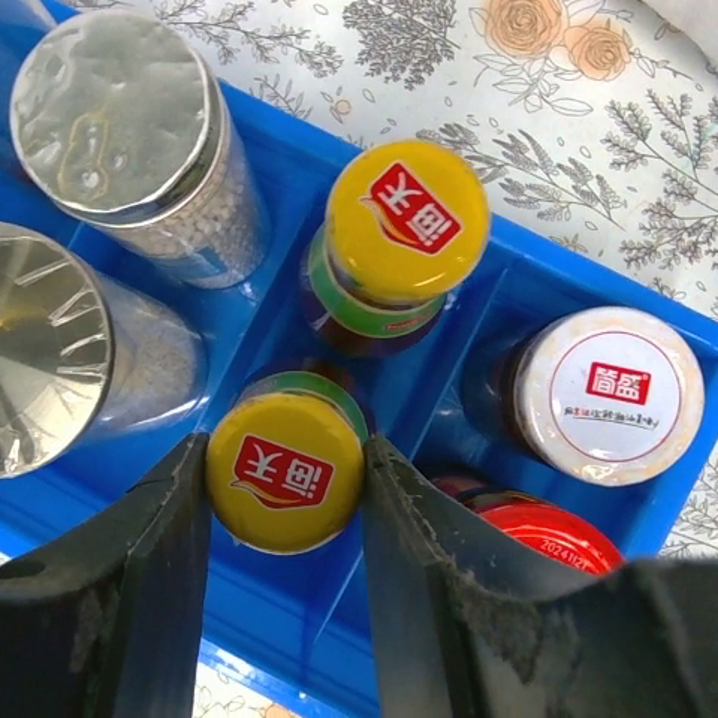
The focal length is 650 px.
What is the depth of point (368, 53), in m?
0.327
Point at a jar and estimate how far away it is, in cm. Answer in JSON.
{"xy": [123, 130], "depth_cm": 17.3}
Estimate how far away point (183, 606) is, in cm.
10.1
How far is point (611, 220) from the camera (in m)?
0.319
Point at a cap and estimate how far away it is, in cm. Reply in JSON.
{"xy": [286, 452], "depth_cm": 13.0}
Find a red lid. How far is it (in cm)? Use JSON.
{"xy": [546, 527], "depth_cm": 18.2}
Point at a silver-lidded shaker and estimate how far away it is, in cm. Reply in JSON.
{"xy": [26, 358], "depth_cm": 16.9}
